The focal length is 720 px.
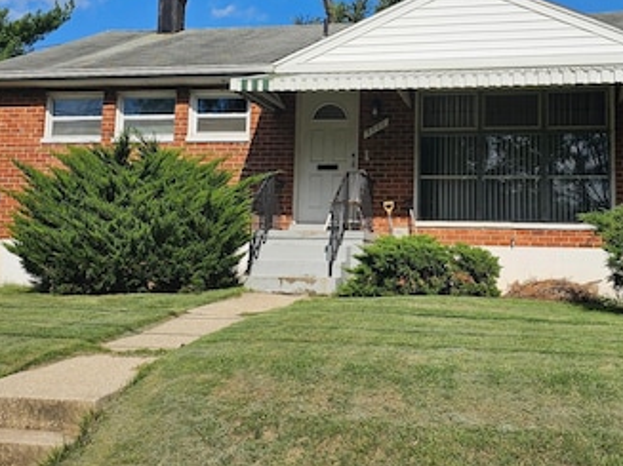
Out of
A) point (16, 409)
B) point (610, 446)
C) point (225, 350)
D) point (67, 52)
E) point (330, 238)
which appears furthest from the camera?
point (67, 52)

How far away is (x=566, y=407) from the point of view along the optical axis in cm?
425

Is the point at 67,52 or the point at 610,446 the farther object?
the point at 67,52

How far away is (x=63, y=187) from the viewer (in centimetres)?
1107

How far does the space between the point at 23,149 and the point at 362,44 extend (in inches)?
284

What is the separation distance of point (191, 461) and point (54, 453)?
2.83 feet

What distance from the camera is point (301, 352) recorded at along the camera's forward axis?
5.47m

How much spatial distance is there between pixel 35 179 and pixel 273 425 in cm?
823

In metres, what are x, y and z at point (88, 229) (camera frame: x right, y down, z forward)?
(-3.14, -0.08, 10.48)

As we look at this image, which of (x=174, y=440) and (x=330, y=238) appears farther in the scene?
(x=330, y=238)

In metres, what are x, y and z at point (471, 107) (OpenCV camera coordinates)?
(2.83, -2.22, 12.48)

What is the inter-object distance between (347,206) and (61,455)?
873 cm

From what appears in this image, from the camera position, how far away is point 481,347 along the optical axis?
18.6ft

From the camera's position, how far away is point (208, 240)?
1097 centimetres

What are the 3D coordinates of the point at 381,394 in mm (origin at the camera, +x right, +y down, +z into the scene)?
(444, 996, 4569)

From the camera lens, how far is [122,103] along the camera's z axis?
1440cm

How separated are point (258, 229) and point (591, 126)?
596 cm

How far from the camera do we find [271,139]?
44.2ft

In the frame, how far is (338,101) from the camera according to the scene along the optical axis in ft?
43.4

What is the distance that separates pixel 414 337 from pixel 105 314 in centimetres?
369

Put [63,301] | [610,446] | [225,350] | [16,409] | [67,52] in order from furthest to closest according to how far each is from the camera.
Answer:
[67,52], [63,301], [225,350], [16,409], [610,446]

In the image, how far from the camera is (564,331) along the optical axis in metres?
6.47

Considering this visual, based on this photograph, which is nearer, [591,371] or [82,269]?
[591,371]
